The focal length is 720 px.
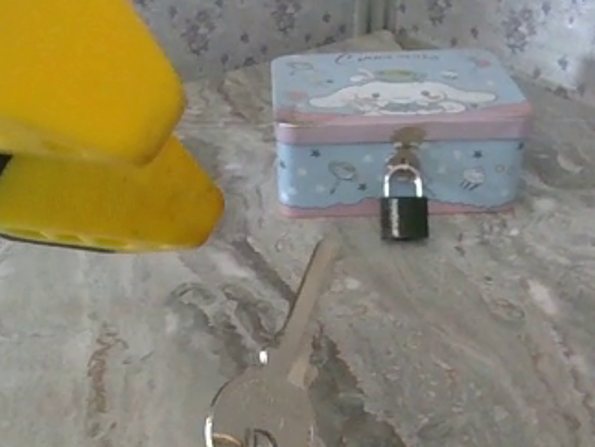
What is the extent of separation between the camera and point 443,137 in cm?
48.1

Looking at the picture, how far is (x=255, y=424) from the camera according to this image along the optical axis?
0.314 feet

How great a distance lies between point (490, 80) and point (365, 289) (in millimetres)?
182

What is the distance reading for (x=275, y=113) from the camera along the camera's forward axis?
481 millimetres

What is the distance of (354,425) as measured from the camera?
0.359 m

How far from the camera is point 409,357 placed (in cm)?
40.0

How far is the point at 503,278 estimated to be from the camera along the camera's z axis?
1.506ft

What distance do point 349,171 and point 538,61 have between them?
1.029 feet

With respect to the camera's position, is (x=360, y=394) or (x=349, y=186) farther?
(x=349, y=186)

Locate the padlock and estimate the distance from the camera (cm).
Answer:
[402, 210], 48.7 cm

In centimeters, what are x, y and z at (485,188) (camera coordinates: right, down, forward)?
(12.9, -2.4, 51.1)

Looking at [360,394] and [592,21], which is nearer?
[360,394]

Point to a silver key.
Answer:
[291,328]

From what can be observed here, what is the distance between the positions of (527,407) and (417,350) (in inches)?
2.55

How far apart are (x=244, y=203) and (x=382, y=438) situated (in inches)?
9.24

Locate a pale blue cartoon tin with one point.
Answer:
[385,109]

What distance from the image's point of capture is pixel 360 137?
1.567 ft

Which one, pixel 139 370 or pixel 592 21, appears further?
pixel 592 21

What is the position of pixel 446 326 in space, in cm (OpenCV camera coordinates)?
(8.6, 6.0, 42.2)

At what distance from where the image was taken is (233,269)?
1.533 ft
